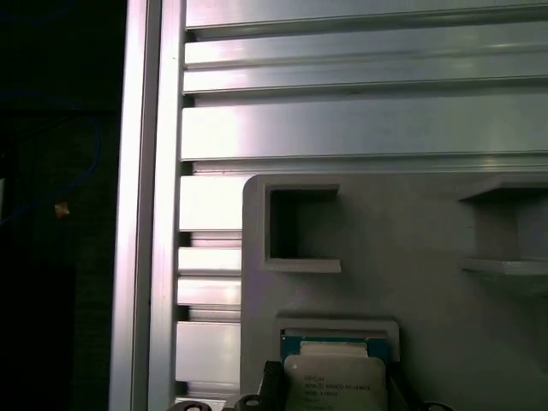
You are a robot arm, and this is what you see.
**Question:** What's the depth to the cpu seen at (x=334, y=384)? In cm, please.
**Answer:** 13.7

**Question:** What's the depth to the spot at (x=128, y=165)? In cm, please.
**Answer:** 18.1

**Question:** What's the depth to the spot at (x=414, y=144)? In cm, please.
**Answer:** 17.5

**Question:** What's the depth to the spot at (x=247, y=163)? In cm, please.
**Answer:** 18.2

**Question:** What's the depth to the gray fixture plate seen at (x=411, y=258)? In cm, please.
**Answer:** 17.0

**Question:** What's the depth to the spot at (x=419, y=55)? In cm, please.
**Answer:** 17.8

